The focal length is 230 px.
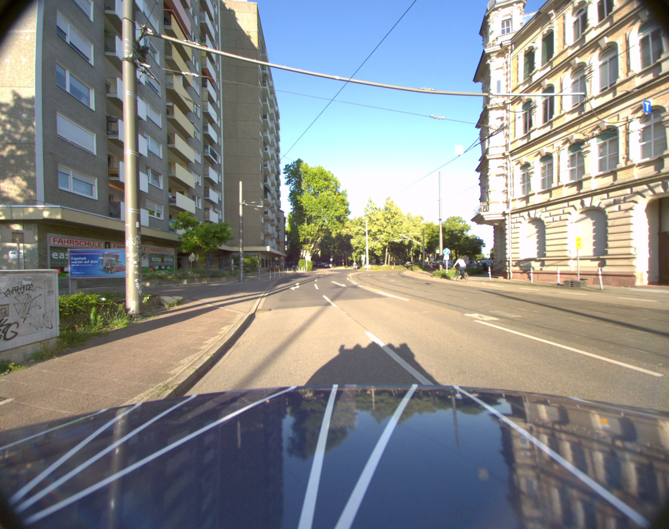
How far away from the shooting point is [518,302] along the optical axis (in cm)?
923

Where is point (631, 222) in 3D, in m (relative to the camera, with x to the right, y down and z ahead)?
(13.99, -2.10, 11.11)

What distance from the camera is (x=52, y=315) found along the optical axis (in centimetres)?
389

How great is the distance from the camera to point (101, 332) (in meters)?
5.37

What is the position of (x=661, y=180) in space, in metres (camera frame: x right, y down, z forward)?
(14.13, -3.73, 10.20)

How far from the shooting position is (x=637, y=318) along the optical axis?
21.0 ft

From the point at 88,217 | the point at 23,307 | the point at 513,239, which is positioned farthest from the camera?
the point at 513,239

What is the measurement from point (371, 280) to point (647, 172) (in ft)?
53.0

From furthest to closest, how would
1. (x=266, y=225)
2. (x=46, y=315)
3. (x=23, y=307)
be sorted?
(x=266, y=225) > (x=46, y=315) > (x=23, y=307)

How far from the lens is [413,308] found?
8323 millimetres

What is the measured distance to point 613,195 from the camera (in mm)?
11683

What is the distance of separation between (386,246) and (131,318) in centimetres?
5545

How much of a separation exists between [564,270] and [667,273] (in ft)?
11.6

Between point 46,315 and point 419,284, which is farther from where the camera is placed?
point 419,284

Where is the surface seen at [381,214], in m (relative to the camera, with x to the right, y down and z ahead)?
(11.00, -12.82, 57.10)

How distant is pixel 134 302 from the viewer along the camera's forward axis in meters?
5.99

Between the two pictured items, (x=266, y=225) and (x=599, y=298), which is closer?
(x=599, y=298)

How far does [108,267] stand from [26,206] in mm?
9236

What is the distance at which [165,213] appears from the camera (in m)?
21.6

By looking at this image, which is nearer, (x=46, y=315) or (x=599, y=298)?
(x=46, y=315)

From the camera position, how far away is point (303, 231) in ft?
168

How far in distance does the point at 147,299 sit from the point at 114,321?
1.74m

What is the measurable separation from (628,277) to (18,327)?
66.0ft
